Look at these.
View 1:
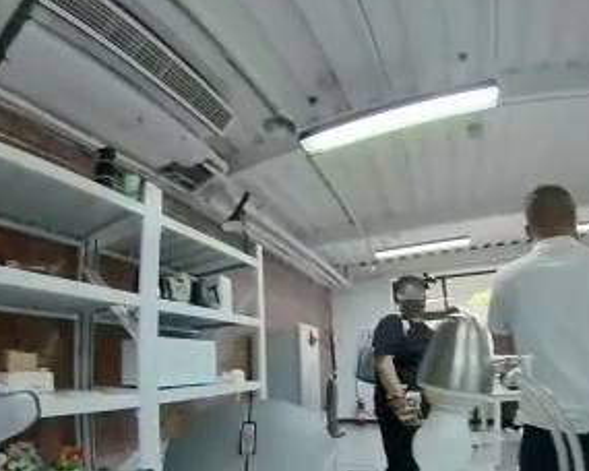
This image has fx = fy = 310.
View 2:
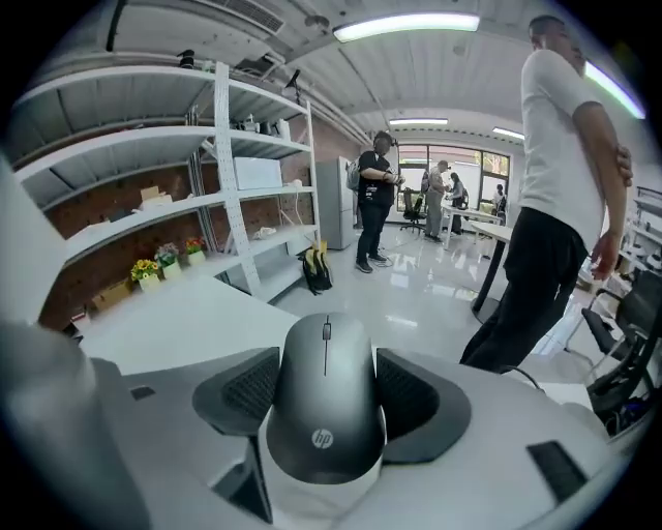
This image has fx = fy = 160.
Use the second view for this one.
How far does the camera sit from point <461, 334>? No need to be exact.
roughly 3 ft
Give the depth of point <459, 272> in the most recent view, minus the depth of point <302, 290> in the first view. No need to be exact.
-9 ft
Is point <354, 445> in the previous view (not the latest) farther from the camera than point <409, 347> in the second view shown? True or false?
true
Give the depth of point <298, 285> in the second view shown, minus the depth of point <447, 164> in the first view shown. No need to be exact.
-4 ft
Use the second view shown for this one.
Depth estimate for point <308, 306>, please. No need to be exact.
roughly 5 ft
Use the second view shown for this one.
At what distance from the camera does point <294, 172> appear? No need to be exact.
roughly 7 ft
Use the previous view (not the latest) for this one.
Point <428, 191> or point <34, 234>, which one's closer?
point <34, 234>
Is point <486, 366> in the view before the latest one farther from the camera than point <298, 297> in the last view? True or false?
false
